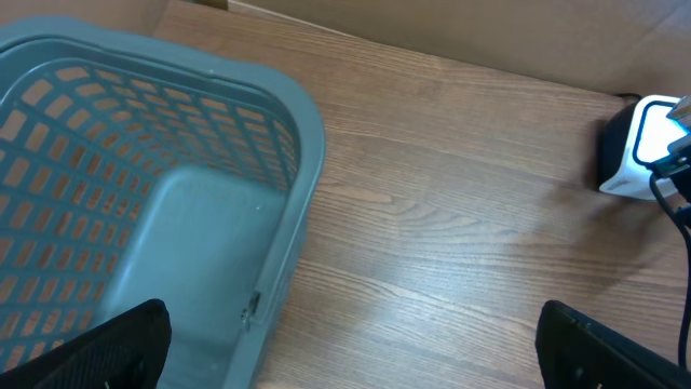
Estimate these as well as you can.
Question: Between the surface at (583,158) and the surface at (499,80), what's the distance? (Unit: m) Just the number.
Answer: 0.18

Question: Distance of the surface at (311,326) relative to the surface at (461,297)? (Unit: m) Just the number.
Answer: 0.21

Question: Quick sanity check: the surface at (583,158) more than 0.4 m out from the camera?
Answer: Yes.

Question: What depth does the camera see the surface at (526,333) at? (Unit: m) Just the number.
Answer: 0.47

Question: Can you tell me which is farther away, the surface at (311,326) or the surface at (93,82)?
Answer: surface at (311,326)

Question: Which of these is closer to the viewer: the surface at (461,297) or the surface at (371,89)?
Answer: surface at (461,297)

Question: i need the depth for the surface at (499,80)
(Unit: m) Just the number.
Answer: 0.57

